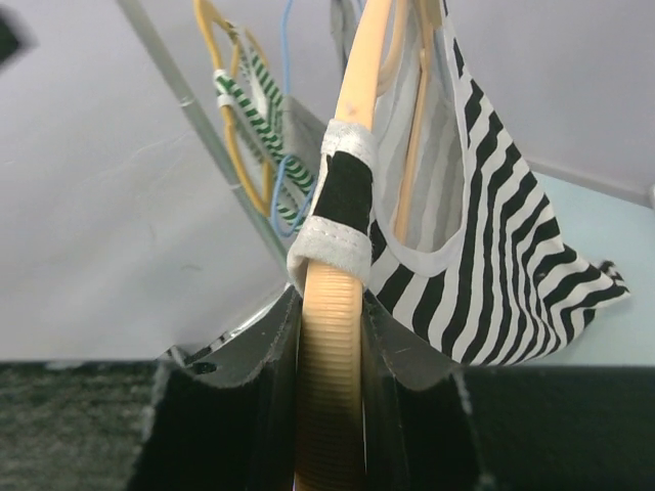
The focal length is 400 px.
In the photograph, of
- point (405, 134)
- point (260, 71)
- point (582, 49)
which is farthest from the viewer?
point (582, 49)

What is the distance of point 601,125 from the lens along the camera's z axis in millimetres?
604

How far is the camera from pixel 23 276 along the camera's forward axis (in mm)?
569

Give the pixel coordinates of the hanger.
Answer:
(333, 409)

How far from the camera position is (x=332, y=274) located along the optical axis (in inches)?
4.38

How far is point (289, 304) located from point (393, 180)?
81 millimetres

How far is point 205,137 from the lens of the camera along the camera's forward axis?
1.650 ft

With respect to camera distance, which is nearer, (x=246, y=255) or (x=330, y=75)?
(x=330, y=75)

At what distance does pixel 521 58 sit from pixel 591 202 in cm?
25.7

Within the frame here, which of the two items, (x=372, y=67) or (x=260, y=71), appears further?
(x=260, y=71)

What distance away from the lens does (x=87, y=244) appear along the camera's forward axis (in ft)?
1.97

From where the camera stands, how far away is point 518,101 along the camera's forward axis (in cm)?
70.0

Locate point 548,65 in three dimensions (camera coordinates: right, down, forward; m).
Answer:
(0.333, -0.280, 0.610)

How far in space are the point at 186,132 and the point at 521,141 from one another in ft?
1.96

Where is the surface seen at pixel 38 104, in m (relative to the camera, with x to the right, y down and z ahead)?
(-0.369, -0.180, 0.497)

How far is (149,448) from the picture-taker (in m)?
0.03

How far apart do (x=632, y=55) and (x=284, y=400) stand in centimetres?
64.3

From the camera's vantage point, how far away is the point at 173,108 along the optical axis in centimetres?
58.4
